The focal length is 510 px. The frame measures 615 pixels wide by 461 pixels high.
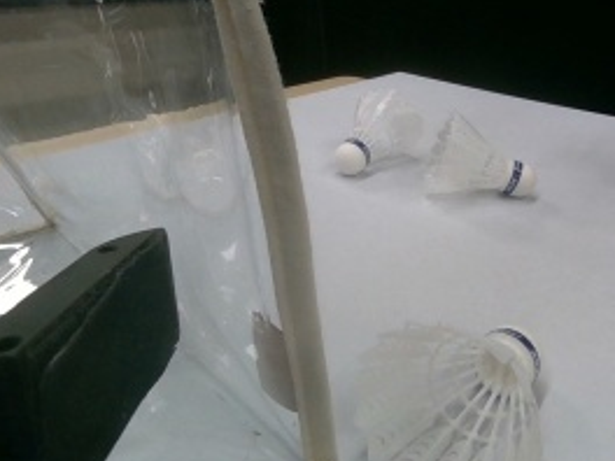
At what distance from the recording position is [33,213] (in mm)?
336

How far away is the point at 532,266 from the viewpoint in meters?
0.29

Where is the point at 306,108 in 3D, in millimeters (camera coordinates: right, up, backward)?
(0, 131, -542)

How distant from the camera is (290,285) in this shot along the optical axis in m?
0.14

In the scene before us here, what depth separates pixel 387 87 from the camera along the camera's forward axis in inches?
24.59

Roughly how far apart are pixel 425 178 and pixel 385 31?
70.1cm

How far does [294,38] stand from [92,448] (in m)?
1.17

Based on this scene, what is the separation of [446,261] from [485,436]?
12.1 cm

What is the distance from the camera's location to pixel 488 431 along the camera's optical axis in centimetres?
19.2

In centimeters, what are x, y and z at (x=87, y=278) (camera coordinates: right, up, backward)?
(-3.0, -0.7, -7.4)

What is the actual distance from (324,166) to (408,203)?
0.09 m

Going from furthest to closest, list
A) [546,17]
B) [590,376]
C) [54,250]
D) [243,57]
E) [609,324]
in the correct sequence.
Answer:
[546,17] > [54,250] > [609,324] > [590,376] > [243,57]

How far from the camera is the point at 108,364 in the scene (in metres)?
0.07

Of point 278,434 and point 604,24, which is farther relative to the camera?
point 604,24

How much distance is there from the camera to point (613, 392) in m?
0.21

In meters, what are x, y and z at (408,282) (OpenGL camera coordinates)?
(0.056, -0.029, -0.276)

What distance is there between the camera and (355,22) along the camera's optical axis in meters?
1.06

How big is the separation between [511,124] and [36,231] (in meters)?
0.44

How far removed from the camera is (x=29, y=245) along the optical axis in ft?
1.00

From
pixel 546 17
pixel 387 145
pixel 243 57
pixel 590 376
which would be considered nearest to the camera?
pixel 243 57

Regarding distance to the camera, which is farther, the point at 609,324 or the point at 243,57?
the point at 609,324

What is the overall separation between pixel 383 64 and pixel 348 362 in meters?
0.90

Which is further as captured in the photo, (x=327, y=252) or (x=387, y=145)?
(x=387, y=145)
